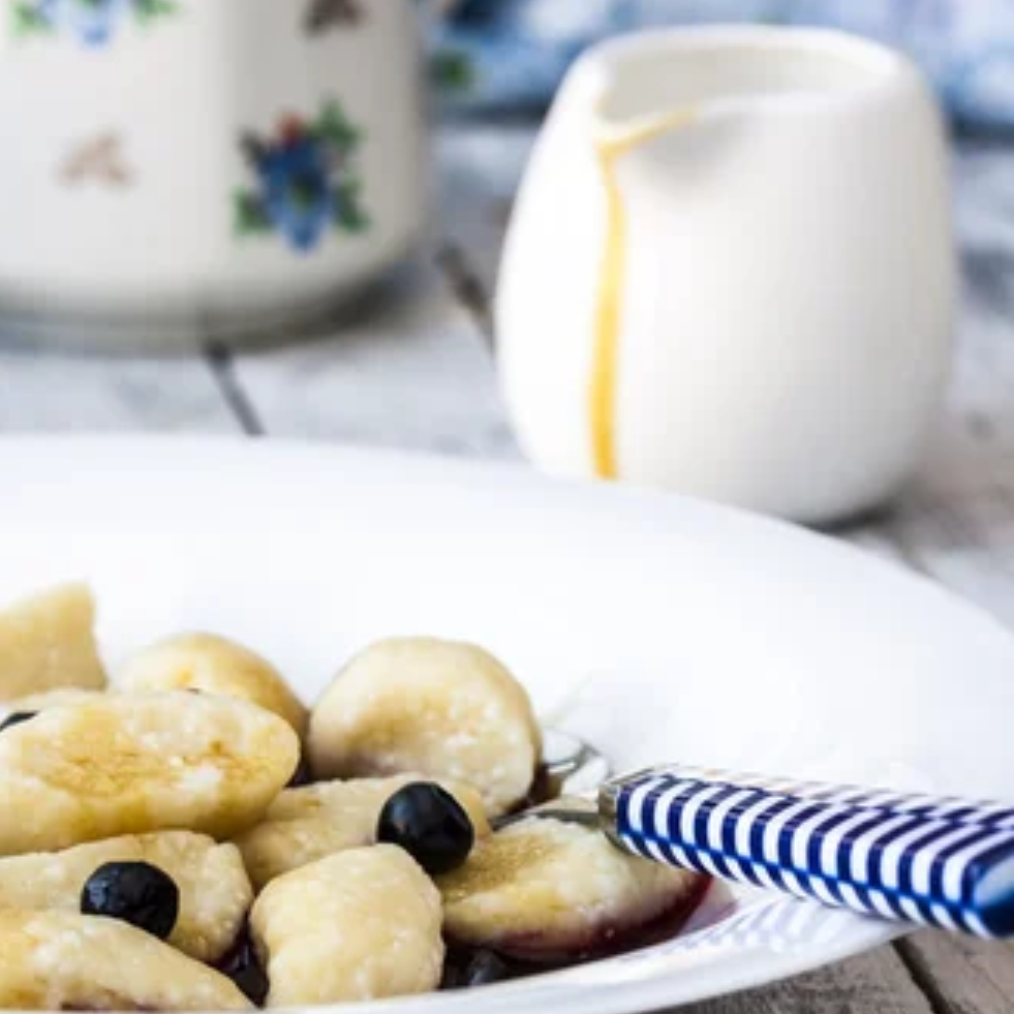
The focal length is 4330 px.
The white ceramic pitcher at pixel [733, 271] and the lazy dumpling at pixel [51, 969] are 27.9cm apart.
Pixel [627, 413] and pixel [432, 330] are 14.7cm apart.
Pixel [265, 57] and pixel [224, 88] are 1.0cm apart.
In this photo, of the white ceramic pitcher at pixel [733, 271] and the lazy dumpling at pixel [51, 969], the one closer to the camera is the lazy dumpling.
